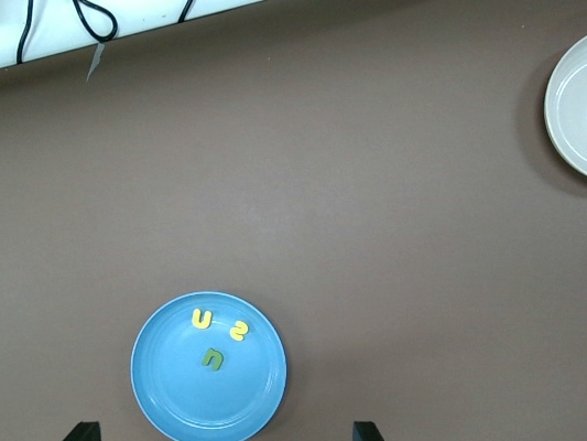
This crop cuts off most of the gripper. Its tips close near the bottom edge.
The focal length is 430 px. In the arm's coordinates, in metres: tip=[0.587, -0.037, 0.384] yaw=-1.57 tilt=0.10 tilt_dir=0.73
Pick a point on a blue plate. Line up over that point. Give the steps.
Blue plate: at (209, 363)
Where the gripper would land: (269, 313)
Gap right in the image ≈ -0.078 m
Gap up in the image ≈ -0.063 m
Image right, in the arm's axes = (cos(yaw), sin(yaw)) = (cos(-1.57), sin(-1.57)) = (0.001, -1.000)
Image up, in the arm's axes = (-sin(yaw), cos(yaw)) = (1.000, 0.001)
Move = gap right × image right + gap up × image up = -0.078 × (0.001, -1.000) + (-0.063) × (1.000, 0.001) = (-0.063, 0.078) m
Goal = tip + move = (0.587, -0.037) + (-0.063, 0.078) = (0.524, 0.041) m
Length of the move = √((-0.063)² + 0.078²) = 0.100 m
Lined up before the move (within 0.02 m)? 0.100 ≥ 0.02, so no
